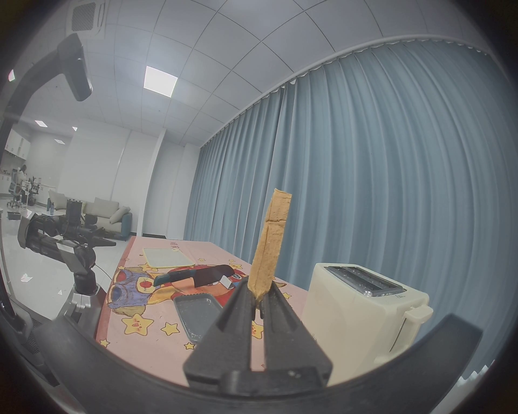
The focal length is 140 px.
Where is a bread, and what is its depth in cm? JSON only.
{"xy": [272, 237], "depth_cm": 8.5}
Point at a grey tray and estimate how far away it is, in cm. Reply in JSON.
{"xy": [197, 315], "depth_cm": 24.8}
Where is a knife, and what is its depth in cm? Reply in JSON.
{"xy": [193, 273], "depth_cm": 36.0}
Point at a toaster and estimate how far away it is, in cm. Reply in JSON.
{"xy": [362, 318], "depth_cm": 11.8}
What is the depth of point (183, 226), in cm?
359.5
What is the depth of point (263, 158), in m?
1.54
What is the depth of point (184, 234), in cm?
348.0
